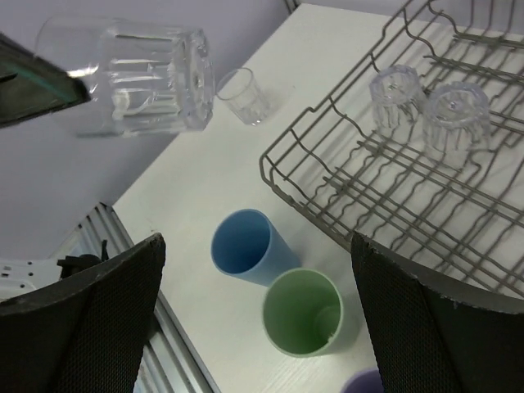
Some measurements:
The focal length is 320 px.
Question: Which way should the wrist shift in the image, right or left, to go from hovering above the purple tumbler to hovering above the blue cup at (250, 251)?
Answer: Left.

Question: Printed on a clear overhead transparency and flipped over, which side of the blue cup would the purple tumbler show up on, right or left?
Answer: Left.

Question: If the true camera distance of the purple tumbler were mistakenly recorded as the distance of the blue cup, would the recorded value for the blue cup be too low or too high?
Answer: Too low.

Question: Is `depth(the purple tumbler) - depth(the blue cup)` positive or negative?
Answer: Negative.

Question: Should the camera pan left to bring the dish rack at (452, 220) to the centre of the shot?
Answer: No.

